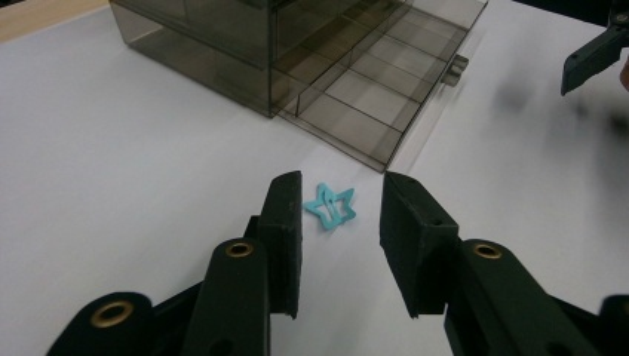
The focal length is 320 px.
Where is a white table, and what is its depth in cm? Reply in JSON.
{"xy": [112, 162], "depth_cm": 17.3}
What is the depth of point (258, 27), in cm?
16.1
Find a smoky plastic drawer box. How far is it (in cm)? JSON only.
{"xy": [312, 51], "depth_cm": 25.6}
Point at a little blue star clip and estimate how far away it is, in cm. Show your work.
Pixel: (331, 205)
Edges: (317, 187), (349, 220)
Size in pixels = sqrt((349 - 317)^2 + (220 - 187)^2) = 46 px
Physical size: about 2.5 cm
Depth = focal length * physical size / size in pixels = 320 * 2.5 / 46 = 17.4 cm
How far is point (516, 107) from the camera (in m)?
0.25
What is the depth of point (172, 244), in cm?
15.0
